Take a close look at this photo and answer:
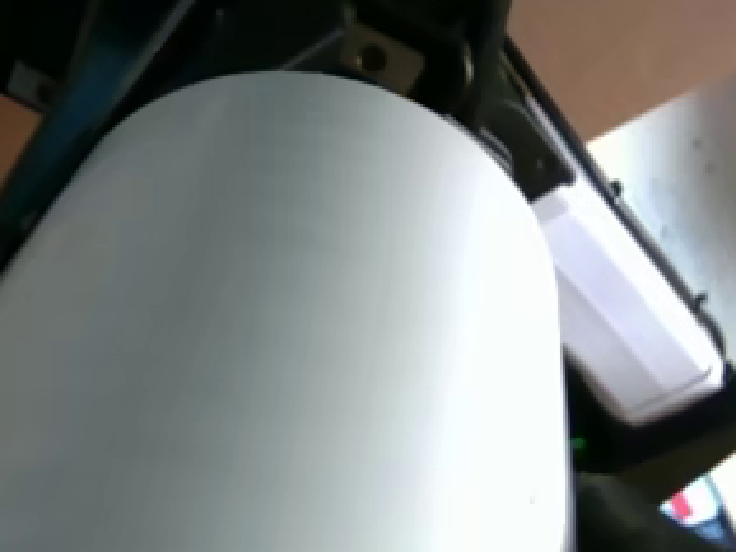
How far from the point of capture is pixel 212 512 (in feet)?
0.21

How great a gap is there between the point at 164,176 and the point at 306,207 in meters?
0.02

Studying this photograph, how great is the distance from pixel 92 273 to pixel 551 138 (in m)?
0.22

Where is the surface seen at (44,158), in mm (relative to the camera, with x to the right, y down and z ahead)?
(-45, -16, 110)

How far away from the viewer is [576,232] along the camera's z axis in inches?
11.51

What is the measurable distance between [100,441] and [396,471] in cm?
2.5

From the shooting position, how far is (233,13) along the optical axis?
142mm

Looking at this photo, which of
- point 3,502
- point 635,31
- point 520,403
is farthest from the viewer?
point 635,31

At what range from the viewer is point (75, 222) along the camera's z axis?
92 mm

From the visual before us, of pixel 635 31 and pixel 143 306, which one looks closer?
pixel 143 306

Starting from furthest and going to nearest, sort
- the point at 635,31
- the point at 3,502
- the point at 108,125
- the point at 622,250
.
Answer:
the point at 635,31 → the point at 622,250 → the point at 108,125 → the point at 3,502

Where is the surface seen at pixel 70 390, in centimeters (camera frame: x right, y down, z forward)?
(-2.6, 1.0, 7.0)

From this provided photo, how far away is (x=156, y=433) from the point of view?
0.219ft

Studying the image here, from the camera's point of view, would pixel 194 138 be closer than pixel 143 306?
No

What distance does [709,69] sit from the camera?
0.98 metres

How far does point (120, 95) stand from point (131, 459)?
0.239 feet

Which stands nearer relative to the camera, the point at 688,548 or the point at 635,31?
the point at 688,548

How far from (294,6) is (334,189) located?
0.07m

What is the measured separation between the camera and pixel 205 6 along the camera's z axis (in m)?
0.14

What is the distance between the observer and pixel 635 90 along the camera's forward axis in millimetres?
976

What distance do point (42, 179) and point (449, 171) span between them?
0.179ft

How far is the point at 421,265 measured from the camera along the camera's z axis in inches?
3.55

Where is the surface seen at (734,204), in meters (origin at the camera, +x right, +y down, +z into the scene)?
(1.533, -0.311, 3.769)
